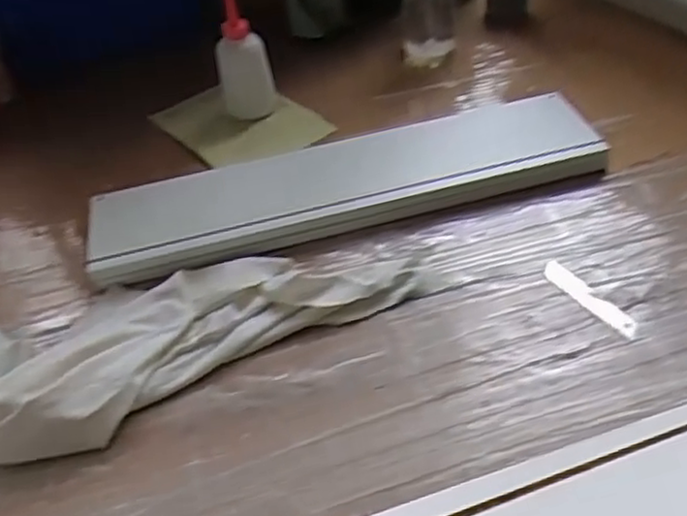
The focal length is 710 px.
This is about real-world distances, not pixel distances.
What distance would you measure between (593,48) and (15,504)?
881mm

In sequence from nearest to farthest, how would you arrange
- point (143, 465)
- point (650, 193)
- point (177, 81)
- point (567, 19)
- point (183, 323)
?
1. point (143, 465)
2. point (183, 323)
3. point (650, 193)
4. point (177, 81)
5. point (567, 19)

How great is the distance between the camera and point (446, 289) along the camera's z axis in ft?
2.06

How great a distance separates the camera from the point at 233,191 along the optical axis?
0.76m

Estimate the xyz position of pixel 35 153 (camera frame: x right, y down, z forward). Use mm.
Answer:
(-372, -126, 852)

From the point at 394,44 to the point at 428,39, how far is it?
0.05 metres

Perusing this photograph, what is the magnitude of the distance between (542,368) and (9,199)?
0.62 meters

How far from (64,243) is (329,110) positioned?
1.168ft

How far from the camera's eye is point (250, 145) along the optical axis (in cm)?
84.1

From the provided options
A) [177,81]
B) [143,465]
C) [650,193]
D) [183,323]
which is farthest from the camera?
[177,81]

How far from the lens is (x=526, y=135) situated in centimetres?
75.3

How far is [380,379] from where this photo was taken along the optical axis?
56.6 cm

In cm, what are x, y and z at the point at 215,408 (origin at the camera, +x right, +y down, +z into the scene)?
(-10.2, 12.0, 56.2)

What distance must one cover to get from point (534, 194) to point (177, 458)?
434 millimetres

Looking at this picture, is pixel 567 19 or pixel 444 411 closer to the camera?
pixel 444 411

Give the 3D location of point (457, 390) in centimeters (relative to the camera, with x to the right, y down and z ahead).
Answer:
(8.9, 10.3, 55.2)

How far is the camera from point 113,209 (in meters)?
0.72

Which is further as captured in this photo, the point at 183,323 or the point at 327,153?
the point at 327,153

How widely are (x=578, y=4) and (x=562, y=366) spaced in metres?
0.66

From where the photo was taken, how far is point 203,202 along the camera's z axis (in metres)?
0.75

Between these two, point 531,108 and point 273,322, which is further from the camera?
point 531,108

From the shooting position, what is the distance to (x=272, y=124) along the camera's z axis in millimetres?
871

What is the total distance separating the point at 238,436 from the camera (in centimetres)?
53.9
